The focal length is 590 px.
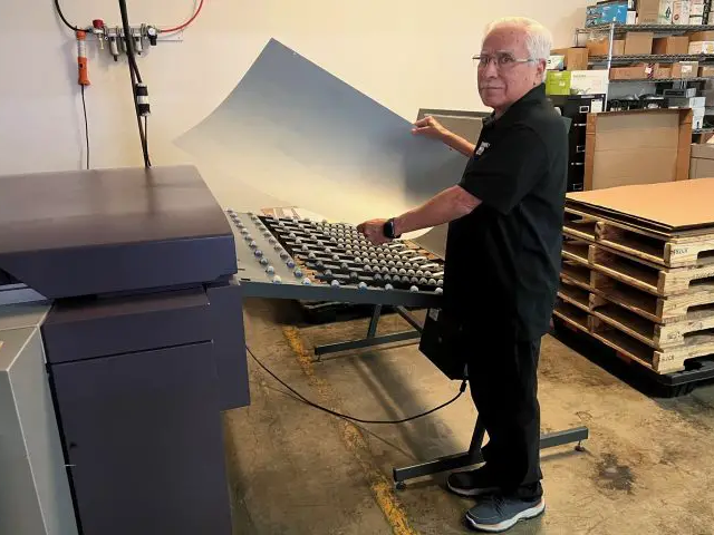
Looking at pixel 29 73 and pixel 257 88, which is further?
pixel 29 73

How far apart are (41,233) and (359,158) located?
1.44 meters

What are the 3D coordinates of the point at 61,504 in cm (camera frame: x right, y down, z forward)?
(-52, 42, 105)

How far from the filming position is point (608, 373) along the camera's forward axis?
8.96ft

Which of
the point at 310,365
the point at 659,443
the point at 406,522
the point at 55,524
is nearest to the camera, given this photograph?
the point at 55,524

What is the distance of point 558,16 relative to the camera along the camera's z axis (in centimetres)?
411

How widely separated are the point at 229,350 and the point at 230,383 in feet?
0.26

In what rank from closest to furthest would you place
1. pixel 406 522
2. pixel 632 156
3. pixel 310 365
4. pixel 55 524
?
pixel 55 524 → pixel 406 522 → pixel 310 365 → pixel 632 156

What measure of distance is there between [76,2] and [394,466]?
112 inches

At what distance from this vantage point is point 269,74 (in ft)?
7.21

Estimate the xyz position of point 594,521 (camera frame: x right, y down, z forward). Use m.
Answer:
(0.74, 0.80, 1.84)

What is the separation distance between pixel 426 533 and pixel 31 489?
4.09ft

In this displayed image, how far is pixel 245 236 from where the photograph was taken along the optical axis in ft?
6.46

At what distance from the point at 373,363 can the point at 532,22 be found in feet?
5.92

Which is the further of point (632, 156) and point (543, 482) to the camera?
point (632, 156)

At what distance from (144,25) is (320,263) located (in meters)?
2.18

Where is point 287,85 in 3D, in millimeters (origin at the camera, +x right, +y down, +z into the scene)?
(-262, -687, 2234)

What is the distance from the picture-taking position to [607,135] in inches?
135

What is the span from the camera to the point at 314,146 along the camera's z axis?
2.36 m

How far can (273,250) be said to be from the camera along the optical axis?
1.88m

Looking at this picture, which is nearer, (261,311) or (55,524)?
(55,524)

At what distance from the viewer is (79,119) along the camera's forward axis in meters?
3.29

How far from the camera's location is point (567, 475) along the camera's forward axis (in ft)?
6.77
